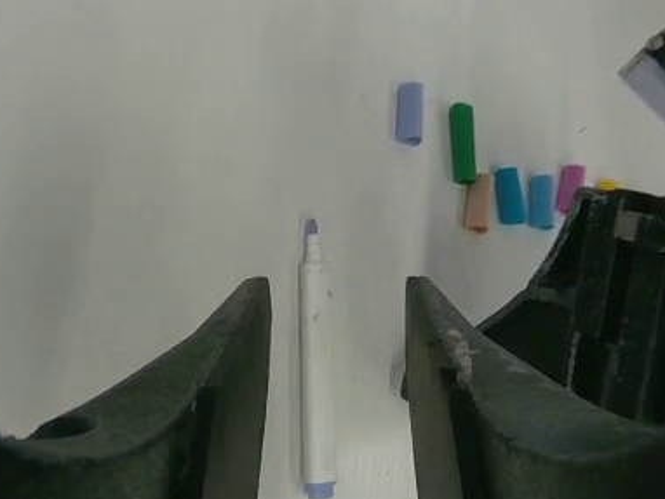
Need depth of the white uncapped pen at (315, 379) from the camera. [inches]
It's about 11.2 inches away.
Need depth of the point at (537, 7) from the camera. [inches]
It's about 16.2 inches away.
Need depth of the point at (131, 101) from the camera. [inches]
It's about 10.3 inches away.
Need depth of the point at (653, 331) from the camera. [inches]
It's about 8.2 inches away.
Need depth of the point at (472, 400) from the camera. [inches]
It's about 3.2 inches away.
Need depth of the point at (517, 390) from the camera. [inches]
It's about 3.4 inches away.
